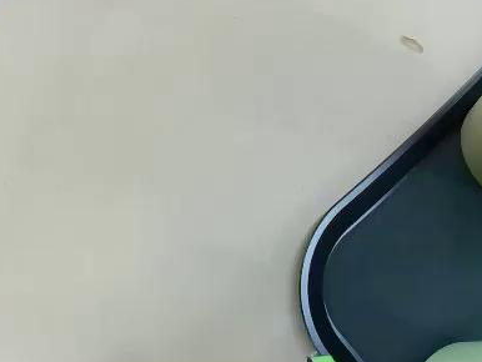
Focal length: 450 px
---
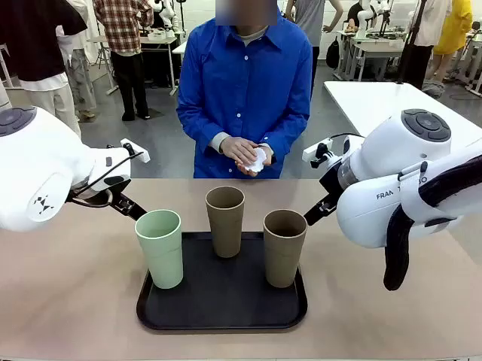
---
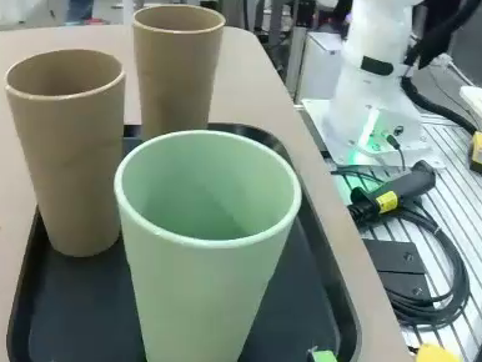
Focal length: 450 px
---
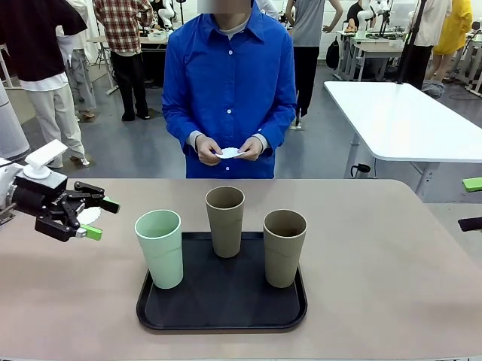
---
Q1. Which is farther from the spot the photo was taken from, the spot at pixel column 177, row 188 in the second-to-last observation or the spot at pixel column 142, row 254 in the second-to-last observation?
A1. the spot at pixel column 177, row 188 in the second-to-last observation

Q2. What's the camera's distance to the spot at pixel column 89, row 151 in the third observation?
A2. roughly 296 millimeters

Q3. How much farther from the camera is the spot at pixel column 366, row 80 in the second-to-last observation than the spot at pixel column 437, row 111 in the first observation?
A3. 502 millimeters

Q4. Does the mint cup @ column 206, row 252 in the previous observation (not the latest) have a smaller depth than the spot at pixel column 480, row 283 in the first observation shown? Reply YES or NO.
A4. YES

